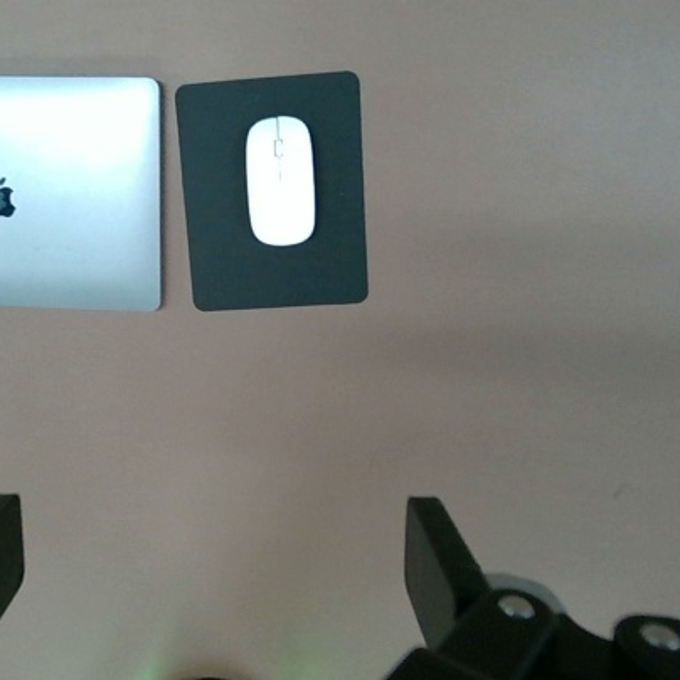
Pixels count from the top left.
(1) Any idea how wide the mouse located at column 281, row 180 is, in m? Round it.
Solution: 0.06 metres
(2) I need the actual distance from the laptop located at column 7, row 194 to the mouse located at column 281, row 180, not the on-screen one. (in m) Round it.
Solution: 0.25 metres
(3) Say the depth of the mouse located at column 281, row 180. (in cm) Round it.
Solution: 58 centimetres
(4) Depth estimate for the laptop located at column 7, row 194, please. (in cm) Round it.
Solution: 60 centimetres
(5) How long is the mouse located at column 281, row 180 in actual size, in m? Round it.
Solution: 0.11 metres
